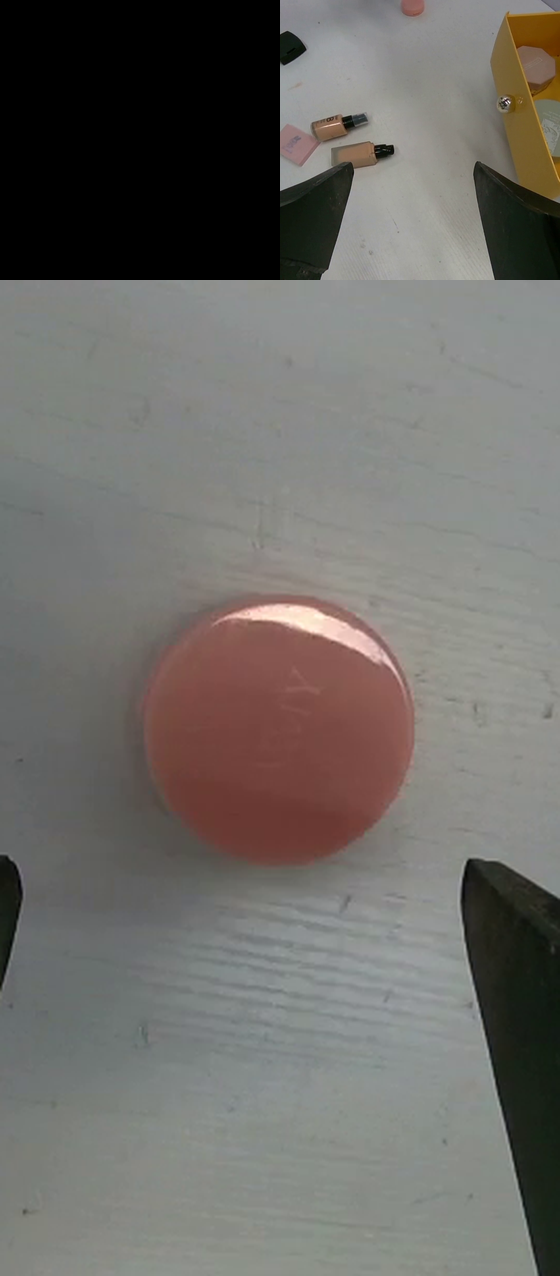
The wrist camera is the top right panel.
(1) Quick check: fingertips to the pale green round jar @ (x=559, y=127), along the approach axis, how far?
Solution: about 10.0 centimetres
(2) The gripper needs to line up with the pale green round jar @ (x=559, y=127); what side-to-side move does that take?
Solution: right 16.5 centimetres
